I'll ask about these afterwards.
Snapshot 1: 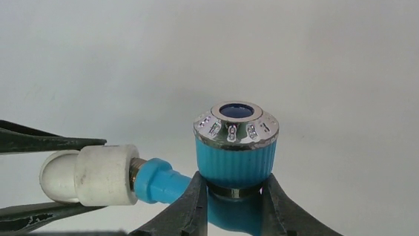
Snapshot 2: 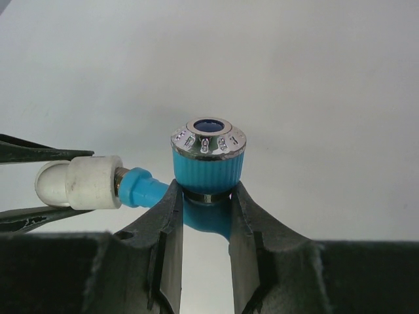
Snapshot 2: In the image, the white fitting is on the left.
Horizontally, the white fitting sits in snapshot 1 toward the left.
